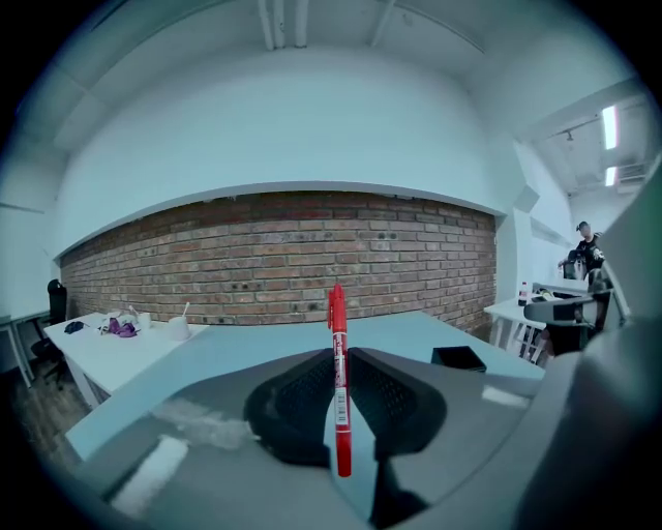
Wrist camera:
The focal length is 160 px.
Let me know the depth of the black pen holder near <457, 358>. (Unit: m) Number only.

0.262

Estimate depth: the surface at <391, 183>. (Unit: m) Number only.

0.649

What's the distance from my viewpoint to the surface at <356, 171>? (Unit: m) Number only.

0.624

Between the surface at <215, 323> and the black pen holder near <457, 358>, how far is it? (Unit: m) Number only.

0.999

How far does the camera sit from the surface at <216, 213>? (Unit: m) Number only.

0.666

